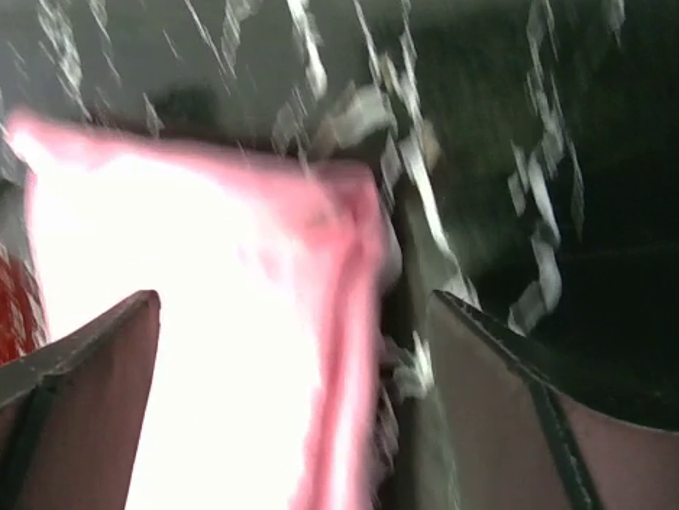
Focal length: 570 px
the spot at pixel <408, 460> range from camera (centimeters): 19
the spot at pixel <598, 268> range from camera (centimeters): 13
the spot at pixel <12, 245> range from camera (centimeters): 41
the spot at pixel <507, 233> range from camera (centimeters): 14
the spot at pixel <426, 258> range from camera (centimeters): 16
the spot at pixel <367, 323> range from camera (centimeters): 17
